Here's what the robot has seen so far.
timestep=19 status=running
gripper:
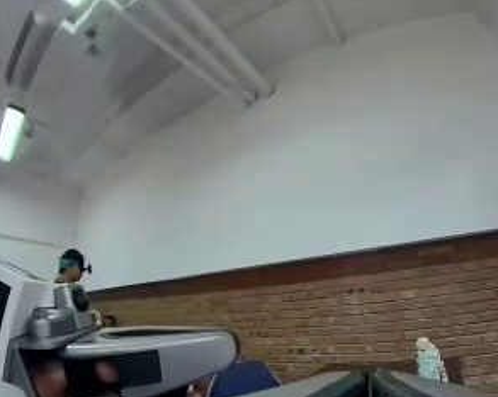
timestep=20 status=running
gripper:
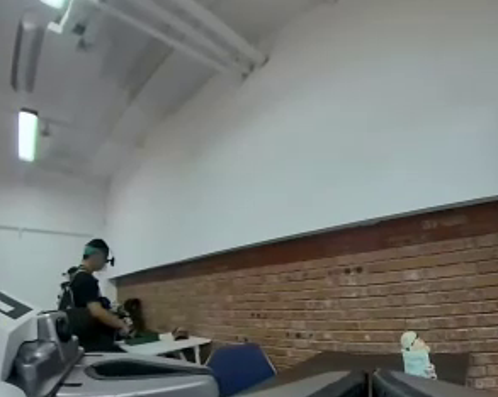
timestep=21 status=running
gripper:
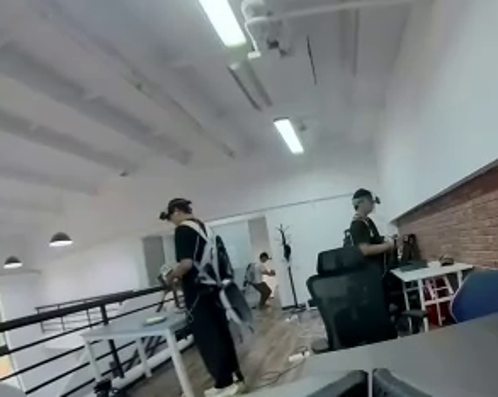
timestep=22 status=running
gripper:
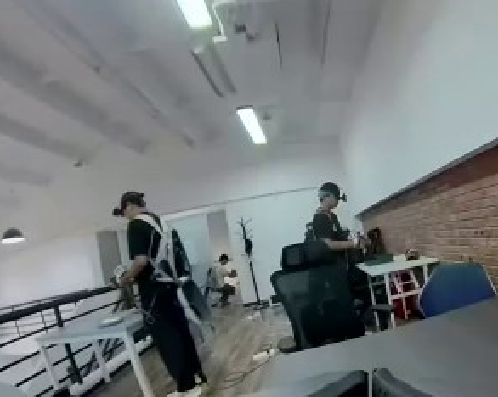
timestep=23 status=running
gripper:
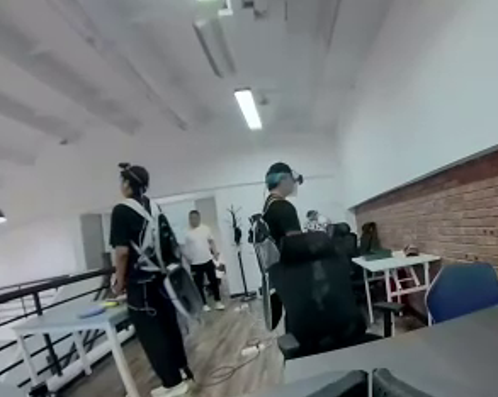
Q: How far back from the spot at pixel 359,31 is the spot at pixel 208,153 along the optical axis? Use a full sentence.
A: With the spot at pixel 359,31 set to zero depth, the spot at pixel 208,153 sits at 3.33 meters.
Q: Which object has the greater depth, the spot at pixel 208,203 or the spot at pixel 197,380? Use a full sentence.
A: Depth comparison of the spot at pixel 208,203 and the spot at pixel 197,380: the farther is the spot at pixel 208,203.
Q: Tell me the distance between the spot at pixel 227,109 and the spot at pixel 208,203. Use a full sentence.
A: The spot at pixel 227,109 and the spot at pixel 208,203 are 1.97 meters apart.
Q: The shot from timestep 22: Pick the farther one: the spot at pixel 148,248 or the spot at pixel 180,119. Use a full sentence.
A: Out of the spot at pixel 148,248 and the spot at pixel 180,119, the one further from the camera is the spot at pixel 180,119.
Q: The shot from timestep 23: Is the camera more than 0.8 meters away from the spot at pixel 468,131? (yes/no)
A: Yes
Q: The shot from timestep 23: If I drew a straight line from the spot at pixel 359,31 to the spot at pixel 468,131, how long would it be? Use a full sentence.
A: The distance of the spot at pixel 359,31 from the spot at pixel 468,131 is about 2.22 meters.
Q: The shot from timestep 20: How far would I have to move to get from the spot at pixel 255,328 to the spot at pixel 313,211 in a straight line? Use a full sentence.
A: In the real scene, the spot at pixel 255,328 and the spot at pixel 313,211 are separated by 1.06 meters, point to point.
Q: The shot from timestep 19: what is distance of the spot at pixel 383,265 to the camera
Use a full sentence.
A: The spot at pixel 383,265 is at a depth of 1.43 meters.
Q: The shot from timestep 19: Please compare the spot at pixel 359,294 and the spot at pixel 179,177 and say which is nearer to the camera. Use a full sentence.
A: The spot at pixel 359,294 and the spot at pixel 179,177 differ in depth, and the closer of them is the spot at pixel 359,294.
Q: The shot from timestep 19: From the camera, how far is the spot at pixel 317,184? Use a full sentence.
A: The picture puts the spot at pixel 317,184 at a depth of 1.79 meters.
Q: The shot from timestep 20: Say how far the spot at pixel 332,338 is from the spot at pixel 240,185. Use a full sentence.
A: The spot at pixel 332,338 and the spot at pixel 240,185 sit about 1.30 meters from each other.
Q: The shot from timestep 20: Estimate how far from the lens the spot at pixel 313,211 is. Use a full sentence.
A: The range from the camera to the spot at pixel 313,211 is 1.49 meters.
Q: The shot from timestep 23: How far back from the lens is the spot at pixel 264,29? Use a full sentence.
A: The spot at pixel 264,29 lies at roughly 2.40 meters from the camera.
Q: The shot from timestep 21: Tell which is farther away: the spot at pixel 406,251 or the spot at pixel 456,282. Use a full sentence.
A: Looking at the spot at pixel 406,251 and the spot at pixel 456,282, the one further back is the spot at pixel 406,251.
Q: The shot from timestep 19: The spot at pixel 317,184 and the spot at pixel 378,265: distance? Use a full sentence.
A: The estimated distance from the spot at pixel 378,265 to the spot at pixel 317,184 is 0.72 meters.
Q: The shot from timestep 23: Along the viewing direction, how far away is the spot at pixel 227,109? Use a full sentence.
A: The distance between the lens and the spot at pixel 227,109 is 5.31 meters.
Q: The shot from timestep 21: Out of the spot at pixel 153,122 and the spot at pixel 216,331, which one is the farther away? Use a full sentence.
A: Of the spot at pixel 153,122 and the spot at pixel 216,331, the one with the larger depth is the spot at pixel 153,122.
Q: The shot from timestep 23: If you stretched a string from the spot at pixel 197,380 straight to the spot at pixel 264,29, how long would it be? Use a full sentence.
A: The straight-line distance between the spot at pixel 197,380 and the spot at pixel 264,29 is 3.39 meters.
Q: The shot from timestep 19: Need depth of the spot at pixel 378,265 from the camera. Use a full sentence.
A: The spot at pixel 378,265 is at a depth of 1.46 meters.
